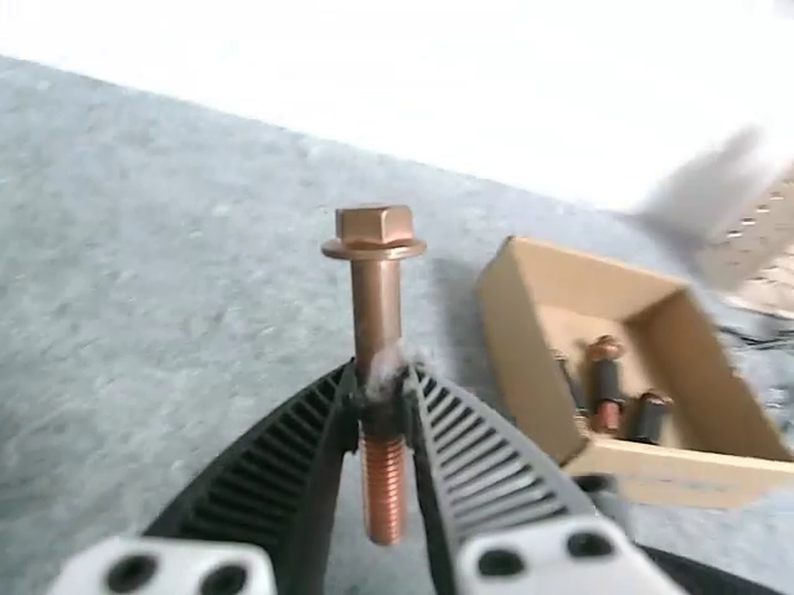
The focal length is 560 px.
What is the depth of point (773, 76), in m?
0.50
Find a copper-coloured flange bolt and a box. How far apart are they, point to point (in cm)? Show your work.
Copper-coloured flange bolt: pixel (374, 234), depth ≈ 11.4 cm
Box: pixel (550, 298), depth ≈ 42.0 cm
Gap in the image plane ≈ 12.0 cm
Depth gap = 42.0 - 11.4 = 30.6 cm
Total distance = √(gap in the image plane² + depth gap²) = √(12.0² + 30.6²) = 32.9 cm
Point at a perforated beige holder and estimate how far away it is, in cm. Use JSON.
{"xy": [748, 257], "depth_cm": 54.0}
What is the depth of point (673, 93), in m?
0.50
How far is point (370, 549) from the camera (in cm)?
23.8
